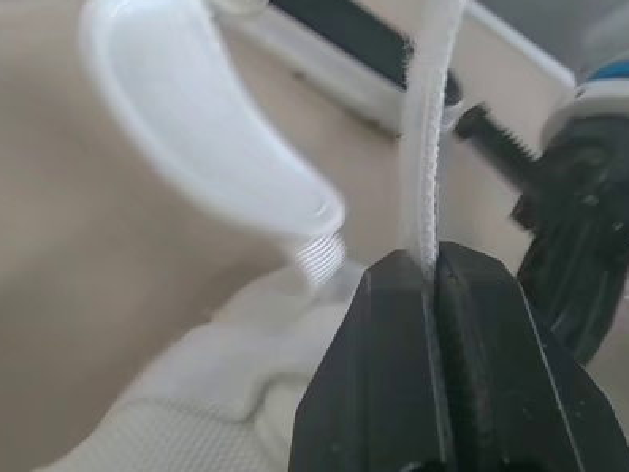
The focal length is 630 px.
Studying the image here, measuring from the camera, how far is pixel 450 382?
66mm

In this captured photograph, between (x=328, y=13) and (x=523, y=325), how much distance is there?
307 mm

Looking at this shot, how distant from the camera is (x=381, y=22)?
38.1cm

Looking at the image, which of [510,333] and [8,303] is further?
[8,303]

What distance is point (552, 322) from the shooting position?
19.9 centimetres

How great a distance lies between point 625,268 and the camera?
0.683 ft

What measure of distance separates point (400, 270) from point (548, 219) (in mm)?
159

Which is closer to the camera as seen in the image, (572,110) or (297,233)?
(297,233)

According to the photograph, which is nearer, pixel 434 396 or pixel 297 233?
pixel 434 396

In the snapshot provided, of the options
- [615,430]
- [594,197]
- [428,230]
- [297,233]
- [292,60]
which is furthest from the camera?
[292,60]

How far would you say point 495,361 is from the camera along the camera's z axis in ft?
0.20

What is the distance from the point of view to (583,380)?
6.3 centimetres

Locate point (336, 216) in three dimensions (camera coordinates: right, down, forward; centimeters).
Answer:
(0.6, -0.5, 15.9)

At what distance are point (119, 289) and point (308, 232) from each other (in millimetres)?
59

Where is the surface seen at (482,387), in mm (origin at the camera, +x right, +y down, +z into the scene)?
(17, 15, 61)

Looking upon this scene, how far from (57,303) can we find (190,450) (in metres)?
0.09

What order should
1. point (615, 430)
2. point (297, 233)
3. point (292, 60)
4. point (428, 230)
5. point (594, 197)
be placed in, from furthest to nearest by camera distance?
1. point (292, 60)
2. point (594, 197)
3. point (297, 233)
4. point (428, 230)
5. point (615, 430)

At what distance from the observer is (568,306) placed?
201 mm

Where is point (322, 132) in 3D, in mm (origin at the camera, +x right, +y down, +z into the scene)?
(4, -50, 300)

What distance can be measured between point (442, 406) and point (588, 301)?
163mm

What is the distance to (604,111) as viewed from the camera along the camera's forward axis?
218 millimetres

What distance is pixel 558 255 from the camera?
20.9 centimetres
